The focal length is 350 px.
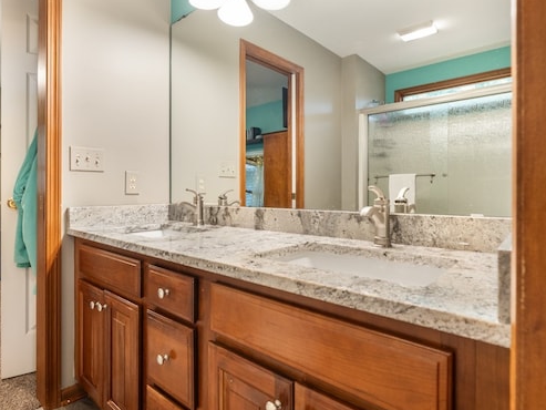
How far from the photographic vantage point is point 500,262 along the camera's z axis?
49 cm

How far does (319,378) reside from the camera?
669mm

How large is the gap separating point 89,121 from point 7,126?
55 centimetres

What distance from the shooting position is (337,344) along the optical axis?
0.64 meters

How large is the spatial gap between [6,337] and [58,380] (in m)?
0.50

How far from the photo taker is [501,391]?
0.50m

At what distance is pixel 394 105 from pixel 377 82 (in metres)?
0.12

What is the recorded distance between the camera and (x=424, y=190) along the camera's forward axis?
1.18m

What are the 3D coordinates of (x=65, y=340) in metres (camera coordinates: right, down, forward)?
(-0.96, 0.63, 1.56)

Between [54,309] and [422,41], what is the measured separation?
1.80 meters

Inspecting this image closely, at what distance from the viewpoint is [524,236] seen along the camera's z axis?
0.37m

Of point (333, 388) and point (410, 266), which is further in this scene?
point (410, 266)

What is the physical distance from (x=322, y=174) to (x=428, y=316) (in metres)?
0.94

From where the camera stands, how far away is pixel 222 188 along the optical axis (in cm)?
184

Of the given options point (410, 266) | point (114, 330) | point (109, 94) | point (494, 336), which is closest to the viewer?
point (494, 336)

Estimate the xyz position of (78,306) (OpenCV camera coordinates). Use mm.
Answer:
(-893, 464, 1554)

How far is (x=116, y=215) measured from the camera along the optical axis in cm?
171

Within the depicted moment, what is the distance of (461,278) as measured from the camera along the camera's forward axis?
71 centimetres

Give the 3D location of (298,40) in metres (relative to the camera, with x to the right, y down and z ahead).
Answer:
(0.10, -0.68, 1.49)

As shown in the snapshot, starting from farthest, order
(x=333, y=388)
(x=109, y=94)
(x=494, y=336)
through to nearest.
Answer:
(x=109, y=94) → (x=333, y=388) → (x=494, y=336)

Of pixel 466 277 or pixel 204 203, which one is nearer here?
pixel 466 277

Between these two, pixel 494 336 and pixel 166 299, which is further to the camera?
pixel 166 299

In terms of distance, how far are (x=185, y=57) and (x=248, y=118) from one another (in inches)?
23.4
